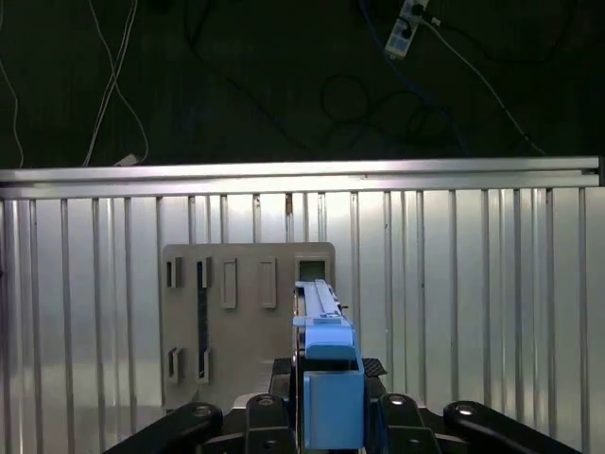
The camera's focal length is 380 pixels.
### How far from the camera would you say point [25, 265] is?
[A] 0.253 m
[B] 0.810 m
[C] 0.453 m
C

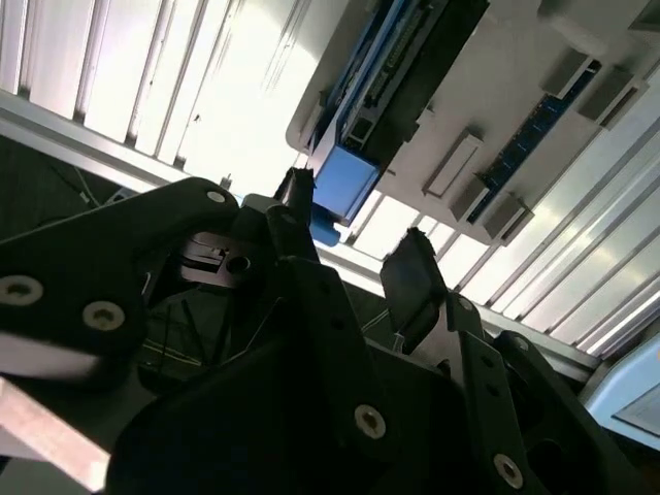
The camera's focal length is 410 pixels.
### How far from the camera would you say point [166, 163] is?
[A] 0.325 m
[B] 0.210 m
A

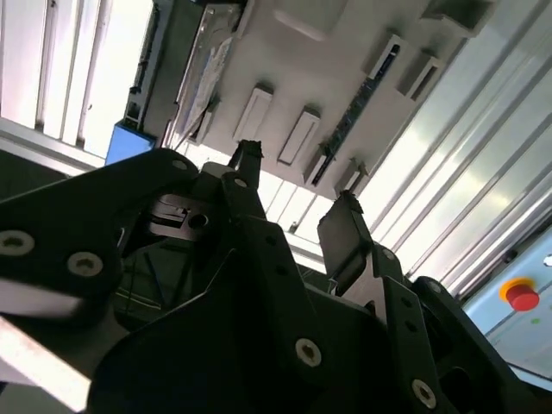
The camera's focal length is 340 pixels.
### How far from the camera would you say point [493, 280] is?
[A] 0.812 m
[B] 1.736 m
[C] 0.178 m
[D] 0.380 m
D

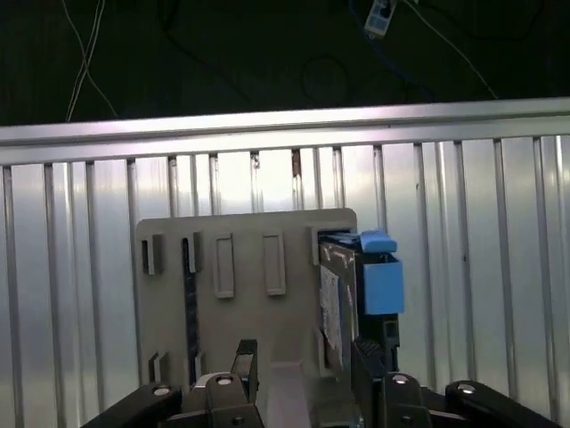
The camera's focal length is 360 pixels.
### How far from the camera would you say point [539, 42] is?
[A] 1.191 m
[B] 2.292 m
A

